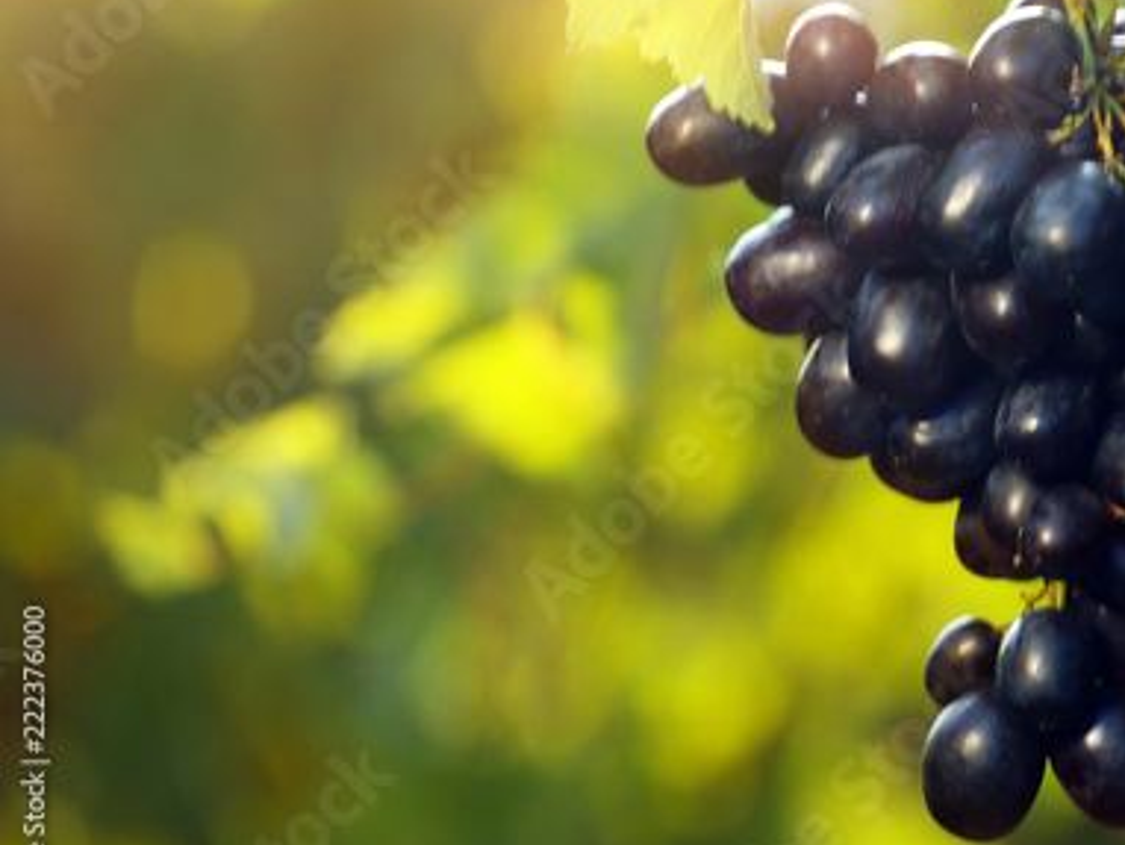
> Checking: how far is the dark purple grape at pixel (1079, 239) from my camera right now? Write numbers in words.
Thirty-five centimetres
> From this vantage point, how far off is the grape at pixel (1023, 351)? Write numbers in words.
Thirty-seven centimetres
> What's the spatial distance between the dark purple grape at pixel (1079, 239) and point (1002, 234)? Write numbers in words.
Two centimetres
> Report the depth value at point (781, 257). Write numbers in words.
Forty centimetres
> Tell me if point (1041, 172) is nearer to the camera than 90 centimetres. Reply YES or NO.
YES
